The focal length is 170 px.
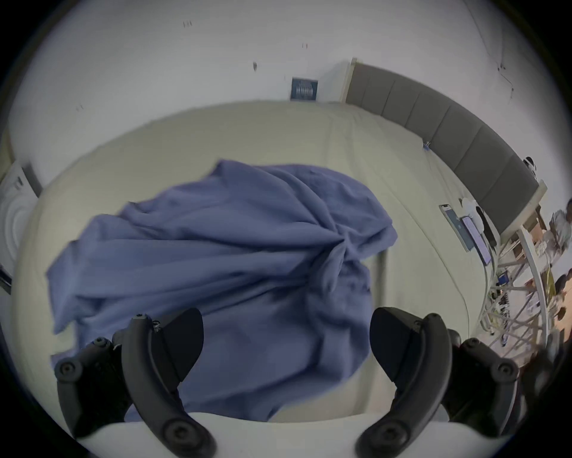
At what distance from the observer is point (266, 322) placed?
15.2 centimetres

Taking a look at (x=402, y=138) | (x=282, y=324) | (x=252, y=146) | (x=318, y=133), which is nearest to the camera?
(x=282, y=324)

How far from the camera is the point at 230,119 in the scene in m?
0.50

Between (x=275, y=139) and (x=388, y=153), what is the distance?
1.180ft

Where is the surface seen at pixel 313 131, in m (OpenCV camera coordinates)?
(0.085, -0.303, 0.465)

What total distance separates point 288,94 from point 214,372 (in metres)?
1.19

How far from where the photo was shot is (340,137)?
0.46 metres

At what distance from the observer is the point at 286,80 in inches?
29.19

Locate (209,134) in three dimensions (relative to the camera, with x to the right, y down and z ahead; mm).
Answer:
(-223, -277, 415)

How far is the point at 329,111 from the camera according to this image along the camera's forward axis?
2.090 ft

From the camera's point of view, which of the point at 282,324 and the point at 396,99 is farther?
the point at 396,99

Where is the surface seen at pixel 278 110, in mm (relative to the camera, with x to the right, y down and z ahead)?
(-34, -493, 591)

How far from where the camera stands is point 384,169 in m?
0.38

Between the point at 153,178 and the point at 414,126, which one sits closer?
the point at 153,178

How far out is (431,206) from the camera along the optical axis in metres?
0.33

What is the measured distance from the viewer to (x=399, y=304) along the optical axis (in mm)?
188

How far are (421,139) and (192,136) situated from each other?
36.48 inches

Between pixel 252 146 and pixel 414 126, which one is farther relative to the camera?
pixel 414 126

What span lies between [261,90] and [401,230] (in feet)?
3.24

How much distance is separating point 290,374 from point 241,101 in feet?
3.57

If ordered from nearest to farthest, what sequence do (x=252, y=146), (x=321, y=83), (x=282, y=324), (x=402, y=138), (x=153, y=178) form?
(x=282, y=324) < (x=153, y=178) < (x=252, y=146) < (x=402, y=138) < (x=321, y=83)

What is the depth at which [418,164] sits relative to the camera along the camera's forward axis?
17.25 inches

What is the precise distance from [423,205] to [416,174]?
149 mm
